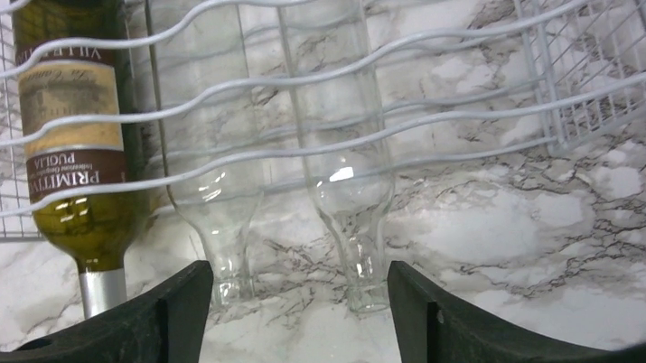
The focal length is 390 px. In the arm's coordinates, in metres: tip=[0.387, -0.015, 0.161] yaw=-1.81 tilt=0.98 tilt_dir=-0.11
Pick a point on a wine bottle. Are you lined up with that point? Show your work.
Wine bottle: pixel (78, 83)
Going straight down, the gripper lands at: (345, 262)
Offset right in the picture ≈ -0.164 m
Offset up in the picture ≈ 0.117 m
Picture right, in the arm's axes = (cos(yaw), sin(yaw)) = (cos(-1.81), sin(-1.81)) = (-0.237, -0.972)
Picture up, in the arm's axes = (-sin(yaw), cos(yaw)) = (0.972, -0.237)
Move = offset right * picture right + offset up * picture up = -0.164 * (-0.237, -0.972) + 0.117 * (0.972, -0.237) = (0.153, 0.132) m
New position = tip + move = (0.387, -0.015) + (0.153, 0.132) = (0.540, 0.117) m
Distance to move = sqrt(0.153^2 + 0.132^2) = 0.202 m
Lined up (within 0.02 m)? 0.202 >= 0.02, so no
